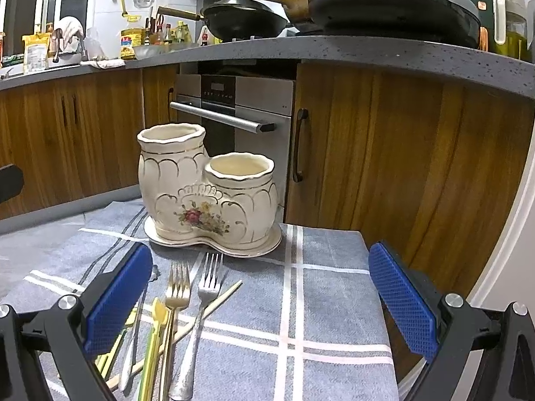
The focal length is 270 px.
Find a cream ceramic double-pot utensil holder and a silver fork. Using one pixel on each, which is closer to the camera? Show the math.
Cream ceramic double-pot utensil holder: at (207, 195), depth ~ 29.4 cm
Silver fork: at (202, 317), depth ~ 23.7 cm
Comparison: 23.7 < 29.4
Closer: silver fork
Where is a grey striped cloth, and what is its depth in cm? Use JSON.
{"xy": [331, 304], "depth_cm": 25.7}
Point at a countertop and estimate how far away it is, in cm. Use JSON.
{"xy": [349, 52], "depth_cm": 37.4}
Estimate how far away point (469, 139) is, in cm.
28.2
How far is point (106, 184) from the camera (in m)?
1.312
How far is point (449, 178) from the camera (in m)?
0.315
